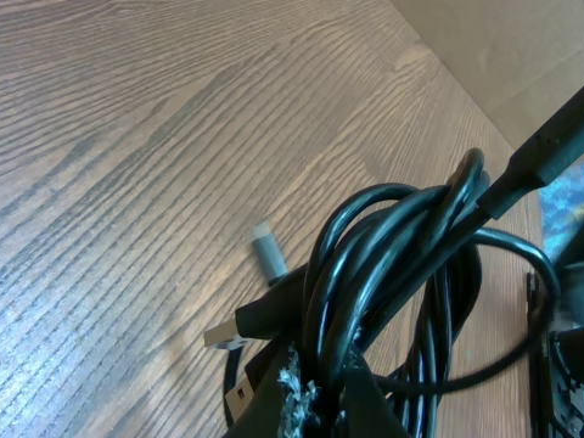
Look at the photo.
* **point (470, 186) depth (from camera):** 4 inches.
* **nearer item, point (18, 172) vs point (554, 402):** Point (18, 172).
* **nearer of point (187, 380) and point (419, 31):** Point (187, 380).
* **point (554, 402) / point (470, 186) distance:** 17 inches.
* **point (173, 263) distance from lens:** 10 inches.
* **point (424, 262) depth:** 4 inches.
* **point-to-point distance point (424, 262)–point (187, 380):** 7 inches.
